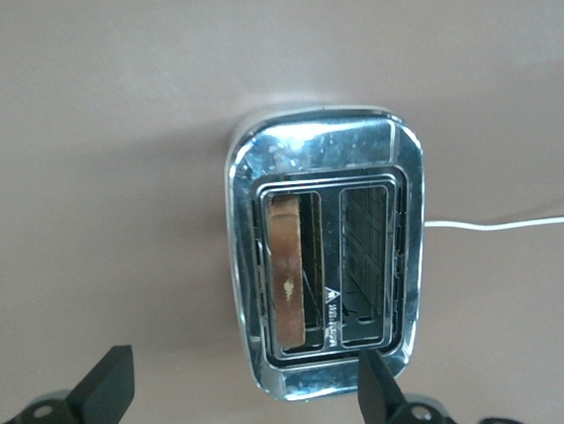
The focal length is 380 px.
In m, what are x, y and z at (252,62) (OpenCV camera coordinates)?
(-0.033, -0.166, 0.429)

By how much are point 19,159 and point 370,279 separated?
404 millimetres

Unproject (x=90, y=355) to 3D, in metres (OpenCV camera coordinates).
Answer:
(-0.255, 0.191, 0.500)

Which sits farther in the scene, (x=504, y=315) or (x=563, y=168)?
(x=504, y=315)

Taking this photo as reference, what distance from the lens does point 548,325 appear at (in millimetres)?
582

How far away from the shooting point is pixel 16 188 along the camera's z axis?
43.2 centimetres

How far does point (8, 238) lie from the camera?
44.6 centimetres

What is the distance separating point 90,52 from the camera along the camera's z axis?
0.41 meters

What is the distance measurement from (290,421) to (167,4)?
57.9cm

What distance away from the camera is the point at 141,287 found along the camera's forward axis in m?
0.48

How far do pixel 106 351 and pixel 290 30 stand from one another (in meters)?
0.46

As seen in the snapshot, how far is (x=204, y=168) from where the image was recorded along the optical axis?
453 millimetres

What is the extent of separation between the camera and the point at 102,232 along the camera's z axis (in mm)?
458

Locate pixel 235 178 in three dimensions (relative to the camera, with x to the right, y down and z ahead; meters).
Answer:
(-0.033, -0.024, 0.276)

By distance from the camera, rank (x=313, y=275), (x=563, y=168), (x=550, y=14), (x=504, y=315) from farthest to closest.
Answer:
(x=504, y=315) > (x=563, y=168) > (x=550, y=14) > (x=313, y=275)

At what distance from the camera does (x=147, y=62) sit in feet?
1.36

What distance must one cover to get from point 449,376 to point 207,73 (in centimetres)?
55.6

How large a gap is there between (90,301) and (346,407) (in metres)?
0.40

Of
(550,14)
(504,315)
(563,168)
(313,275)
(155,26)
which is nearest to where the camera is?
(313,275)

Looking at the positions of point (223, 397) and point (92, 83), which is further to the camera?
point (223, 397)

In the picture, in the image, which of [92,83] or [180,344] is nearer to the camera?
[92,83]

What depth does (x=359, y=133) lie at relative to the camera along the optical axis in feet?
0.91

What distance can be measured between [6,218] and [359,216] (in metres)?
0.40
